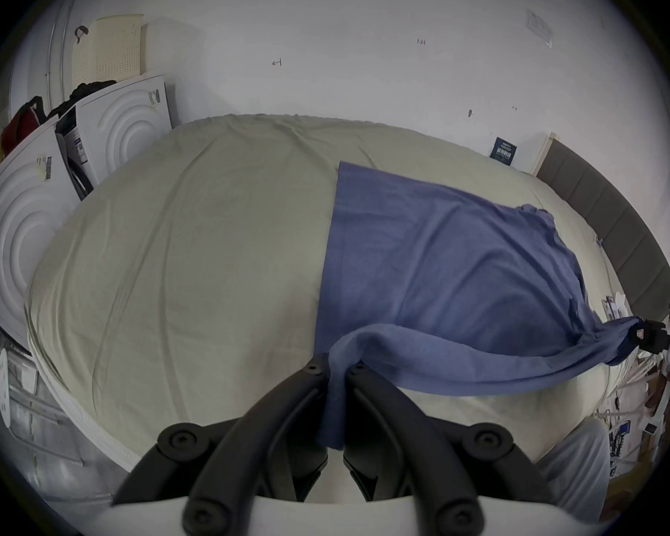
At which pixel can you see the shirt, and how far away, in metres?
(439,266), 0.258 metres

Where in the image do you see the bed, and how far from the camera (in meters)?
(188, 266), 0.225 meters

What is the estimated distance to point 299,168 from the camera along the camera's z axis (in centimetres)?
38.3

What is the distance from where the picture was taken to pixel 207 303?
0.201 metres

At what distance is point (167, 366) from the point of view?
0.502 ft

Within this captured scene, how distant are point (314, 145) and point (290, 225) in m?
0.318

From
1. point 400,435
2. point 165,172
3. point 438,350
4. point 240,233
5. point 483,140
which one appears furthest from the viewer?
point 483,140

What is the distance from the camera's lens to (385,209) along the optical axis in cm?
32.3

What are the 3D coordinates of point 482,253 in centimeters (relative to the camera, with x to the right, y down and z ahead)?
(23.3, -2.2, 28.0)

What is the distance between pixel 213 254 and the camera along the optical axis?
240 mm

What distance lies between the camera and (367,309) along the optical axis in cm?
21.4

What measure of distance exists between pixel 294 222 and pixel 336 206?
0.234 ft

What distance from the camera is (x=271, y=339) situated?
18.8cm

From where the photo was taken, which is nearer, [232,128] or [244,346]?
[244,346]

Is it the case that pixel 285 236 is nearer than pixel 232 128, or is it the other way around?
pixel 285 236

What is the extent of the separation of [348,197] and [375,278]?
15.9 centimetres

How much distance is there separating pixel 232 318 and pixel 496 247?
1.323ft

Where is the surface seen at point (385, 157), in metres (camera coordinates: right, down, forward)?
(0.129, -0.278, 0.475)

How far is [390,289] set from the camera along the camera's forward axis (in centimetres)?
23.1
